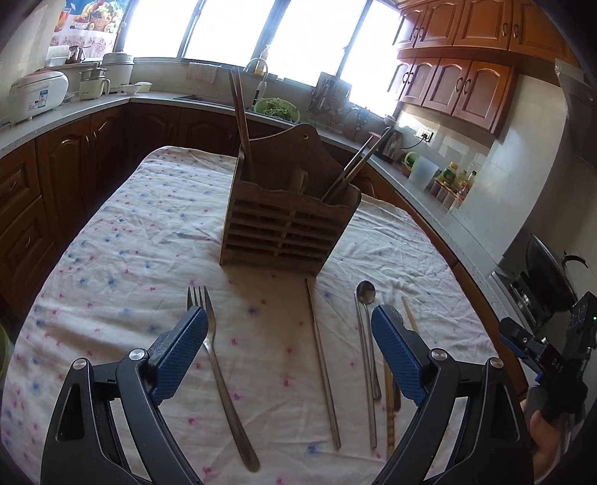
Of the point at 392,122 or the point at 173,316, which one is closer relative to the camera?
the point at 173,316

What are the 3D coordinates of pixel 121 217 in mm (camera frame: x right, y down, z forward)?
(-248, -41, 278)

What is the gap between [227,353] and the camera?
0.20 m

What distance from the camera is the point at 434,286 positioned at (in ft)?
1.37

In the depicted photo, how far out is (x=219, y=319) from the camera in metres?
0.22

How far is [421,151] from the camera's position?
140.5 centimetres

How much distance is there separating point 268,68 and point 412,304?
1.79m

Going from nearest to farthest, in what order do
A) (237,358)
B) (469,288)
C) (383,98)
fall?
(237,358) → (469,288) → (383,98)

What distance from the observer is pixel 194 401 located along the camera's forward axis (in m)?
0.15

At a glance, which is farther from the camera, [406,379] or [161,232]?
[161,232]

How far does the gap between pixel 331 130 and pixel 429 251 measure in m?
1.27

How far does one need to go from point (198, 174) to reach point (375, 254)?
40.1cm

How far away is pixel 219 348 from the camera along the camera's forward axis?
0.20 metres

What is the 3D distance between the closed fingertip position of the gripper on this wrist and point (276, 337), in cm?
11.8

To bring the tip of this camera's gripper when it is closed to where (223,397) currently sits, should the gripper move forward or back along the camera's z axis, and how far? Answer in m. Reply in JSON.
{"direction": "forward", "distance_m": 0.031}

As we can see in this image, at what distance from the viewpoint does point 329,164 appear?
28.5cm

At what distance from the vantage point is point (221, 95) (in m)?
1.39

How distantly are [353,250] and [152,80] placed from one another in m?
1.92

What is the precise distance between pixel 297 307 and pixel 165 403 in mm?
185

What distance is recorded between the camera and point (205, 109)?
1014 mm

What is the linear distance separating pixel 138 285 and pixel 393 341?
0.24 metres

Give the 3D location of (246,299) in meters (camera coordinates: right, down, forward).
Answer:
(-0.047, 0.062, 0.256)

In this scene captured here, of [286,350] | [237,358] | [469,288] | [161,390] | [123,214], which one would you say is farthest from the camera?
[469,288]

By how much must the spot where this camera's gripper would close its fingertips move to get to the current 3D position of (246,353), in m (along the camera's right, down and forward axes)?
(-0.039, 0.071, 0.074)

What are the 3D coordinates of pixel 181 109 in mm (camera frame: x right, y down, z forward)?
(-571, -731, 988)

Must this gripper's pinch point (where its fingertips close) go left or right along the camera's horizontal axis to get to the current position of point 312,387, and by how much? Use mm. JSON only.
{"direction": "right", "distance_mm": 25}
